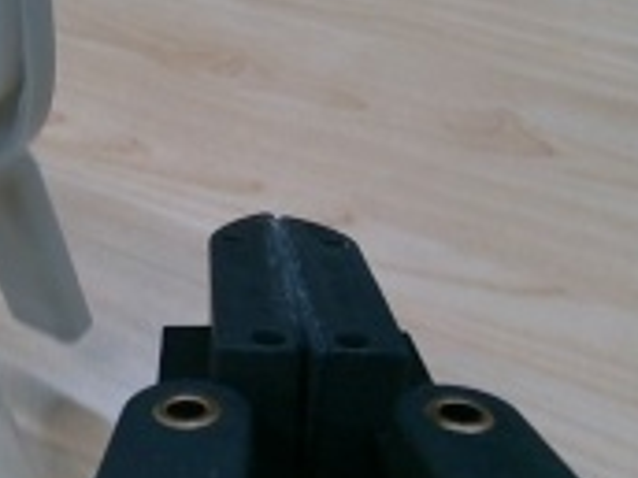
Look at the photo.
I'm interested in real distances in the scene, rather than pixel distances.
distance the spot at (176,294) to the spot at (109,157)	7 centimetres.
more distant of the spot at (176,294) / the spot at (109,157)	The spot at (109,157).
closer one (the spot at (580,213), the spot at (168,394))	The spot at (168,394).
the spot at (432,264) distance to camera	25 centimetres.
